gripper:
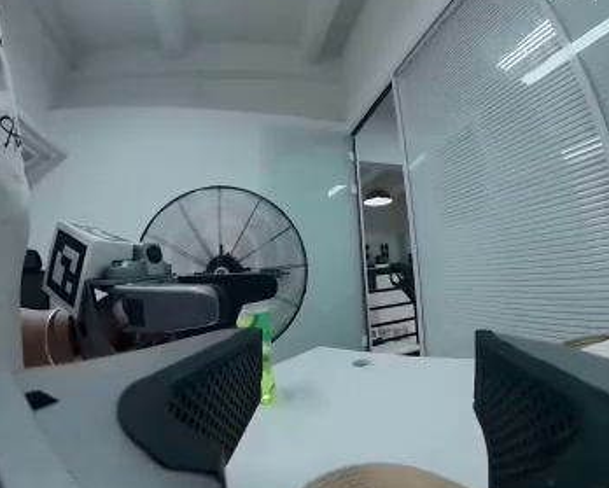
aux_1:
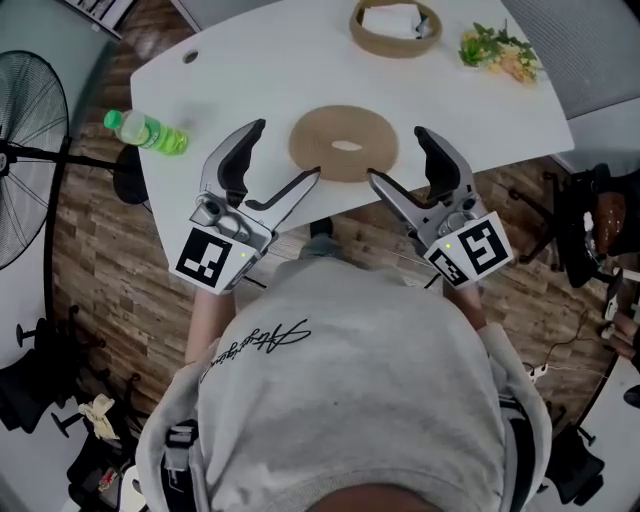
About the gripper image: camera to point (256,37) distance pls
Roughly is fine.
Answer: 8 ft, roughly.
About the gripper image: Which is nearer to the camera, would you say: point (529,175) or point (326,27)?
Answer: Point (529,175) sits closer.
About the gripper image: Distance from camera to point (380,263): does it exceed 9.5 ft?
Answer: Nope
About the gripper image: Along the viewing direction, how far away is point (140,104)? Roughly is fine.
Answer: About 7 ft.
